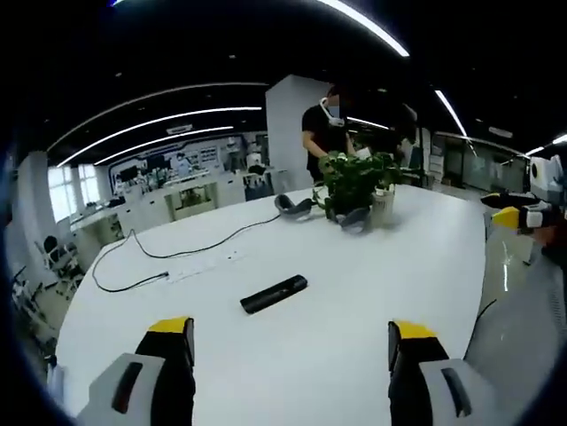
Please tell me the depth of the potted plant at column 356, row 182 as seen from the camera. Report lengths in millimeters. 639
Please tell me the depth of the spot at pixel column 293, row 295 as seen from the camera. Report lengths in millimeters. 375
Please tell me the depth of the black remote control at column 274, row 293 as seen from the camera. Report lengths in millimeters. 367
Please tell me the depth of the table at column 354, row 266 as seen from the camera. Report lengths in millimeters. 451
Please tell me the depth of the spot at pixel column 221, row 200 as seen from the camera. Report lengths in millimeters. 2532
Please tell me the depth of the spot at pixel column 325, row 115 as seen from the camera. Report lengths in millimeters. 1354
